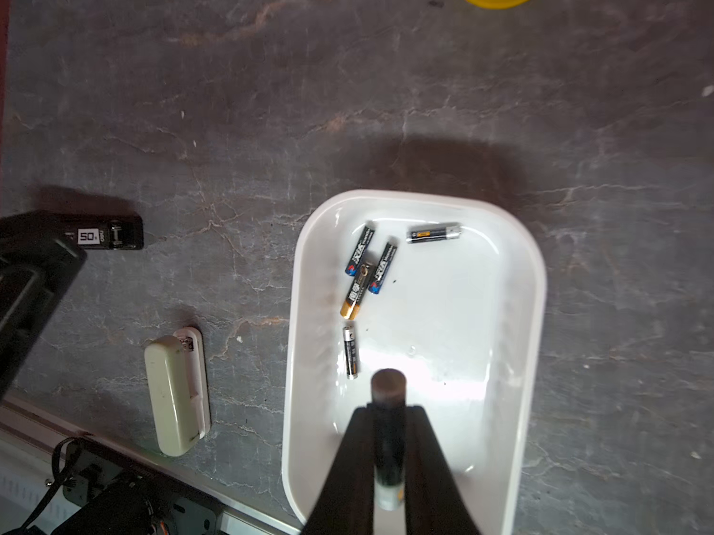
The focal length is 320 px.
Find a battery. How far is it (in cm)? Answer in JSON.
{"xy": [365, 239], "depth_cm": 26.8}
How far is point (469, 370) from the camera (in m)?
0.266
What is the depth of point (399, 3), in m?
0.258
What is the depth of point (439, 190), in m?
0.263
